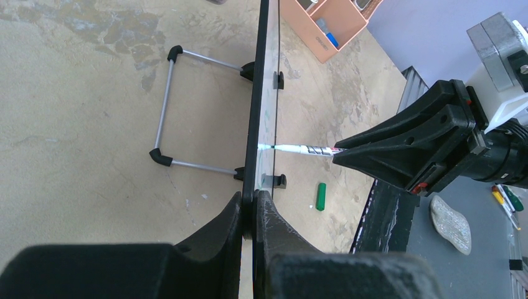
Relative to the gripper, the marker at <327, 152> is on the right.
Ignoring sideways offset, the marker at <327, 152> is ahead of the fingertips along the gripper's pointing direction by 11.5 cm.
